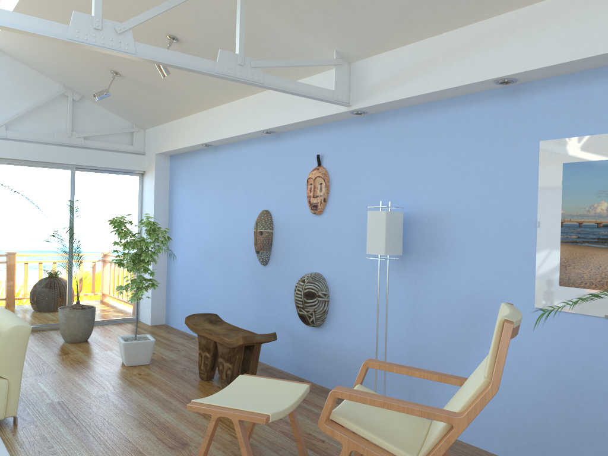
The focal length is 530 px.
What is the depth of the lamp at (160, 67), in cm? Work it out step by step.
Edge pixels: (172, 35), (162, 78)
Physical size ≈ 36.7 cm
Apparent size = sqrt((172 - 162)^2 + (78 - 35)^2) = 44 px
Depth = focal length * physical size / apparent size = 530 * 36.7 / 44 = 442.1 cm
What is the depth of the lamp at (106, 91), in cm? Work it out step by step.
Edge pixels: (118, 73), (96, 101)
Physical size ≈ 37.2 cm
Apparent size = sqrt((118 - 96)^2 + (101 - 73)^2) = 36 px
Depth = focal length * physical size / apparent size = 530 * 37.2 / 36 = 547.7 cm
